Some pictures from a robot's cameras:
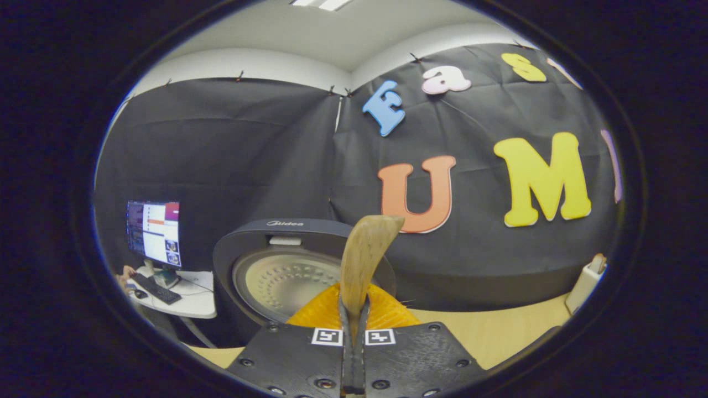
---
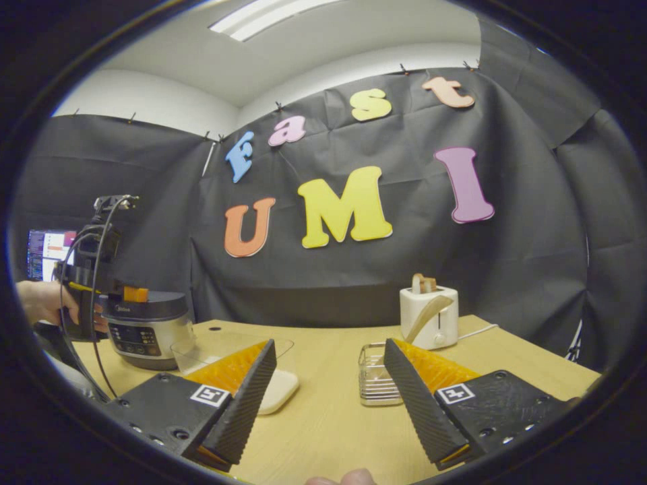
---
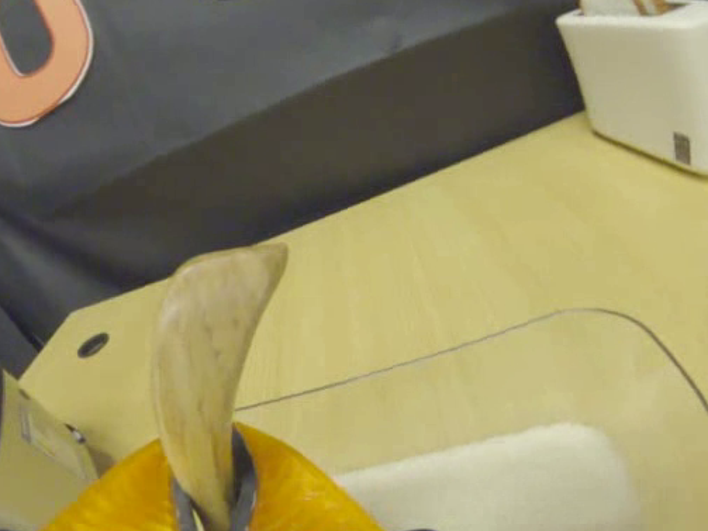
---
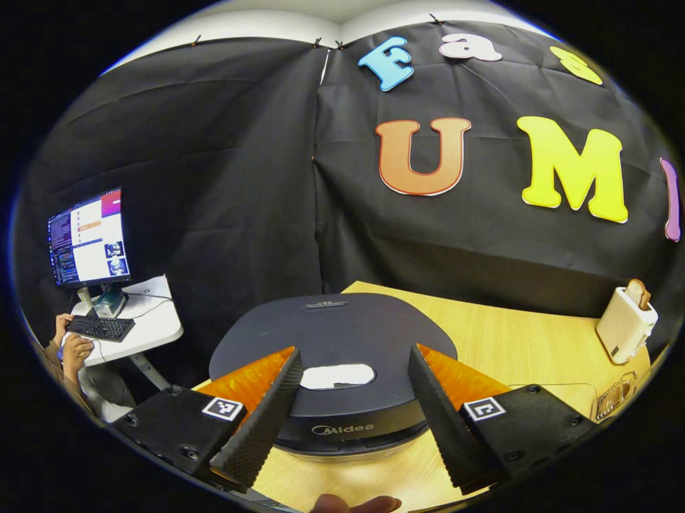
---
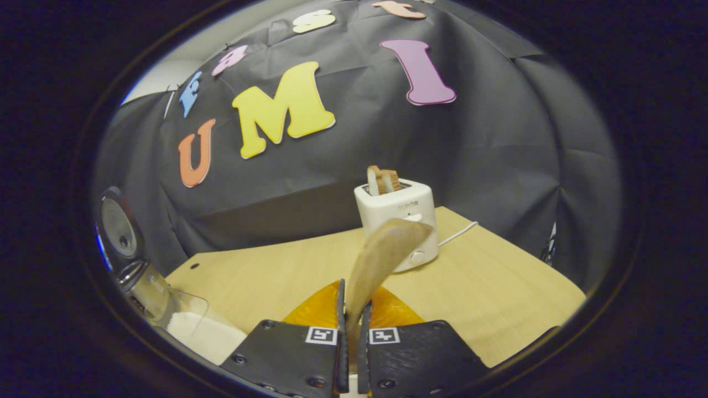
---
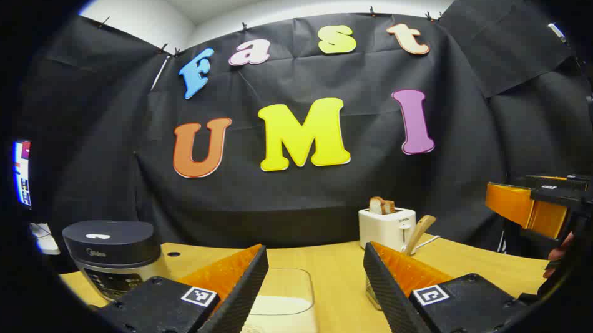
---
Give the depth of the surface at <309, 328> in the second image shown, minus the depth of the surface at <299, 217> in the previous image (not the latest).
21.7 cm
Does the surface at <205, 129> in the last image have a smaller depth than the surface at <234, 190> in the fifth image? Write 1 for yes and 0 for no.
0
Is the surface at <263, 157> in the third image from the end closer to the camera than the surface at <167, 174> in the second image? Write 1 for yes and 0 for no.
1
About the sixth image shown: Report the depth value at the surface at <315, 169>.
about 67.3 cm
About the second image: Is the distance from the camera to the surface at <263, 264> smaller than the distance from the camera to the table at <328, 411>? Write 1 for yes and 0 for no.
0
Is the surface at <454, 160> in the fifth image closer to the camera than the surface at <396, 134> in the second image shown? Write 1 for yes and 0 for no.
1
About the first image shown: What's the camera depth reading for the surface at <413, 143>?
about 66.2 cm
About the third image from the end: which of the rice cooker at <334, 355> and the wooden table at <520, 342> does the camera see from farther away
the wooden table
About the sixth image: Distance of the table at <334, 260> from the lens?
about 51.6 cm
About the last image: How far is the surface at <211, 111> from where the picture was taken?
about 80.1 cm
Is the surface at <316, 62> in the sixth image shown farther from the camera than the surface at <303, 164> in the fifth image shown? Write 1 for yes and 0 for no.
1
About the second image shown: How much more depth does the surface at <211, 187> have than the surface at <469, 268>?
about 62.6 cm
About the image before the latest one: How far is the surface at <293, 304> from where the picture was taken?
about 28.9 cm
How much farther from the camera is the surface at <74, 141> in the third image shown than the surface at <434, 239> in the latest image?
12.3 cm
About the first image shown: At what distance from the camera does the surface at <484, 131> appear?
about 43.6 cm
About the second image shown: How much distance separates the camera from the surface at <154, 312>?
about 36.7 cm
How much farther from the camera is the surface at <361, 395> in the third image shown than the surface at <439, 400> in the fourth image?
26.6 cm
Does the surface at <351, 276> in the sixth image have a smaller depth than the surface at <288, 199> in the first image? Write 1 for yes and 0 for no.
1
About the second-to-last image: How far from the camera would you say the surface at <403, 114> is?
about 40.7 cm
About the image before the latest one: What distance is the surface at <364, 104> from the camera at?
about 41.1 cm
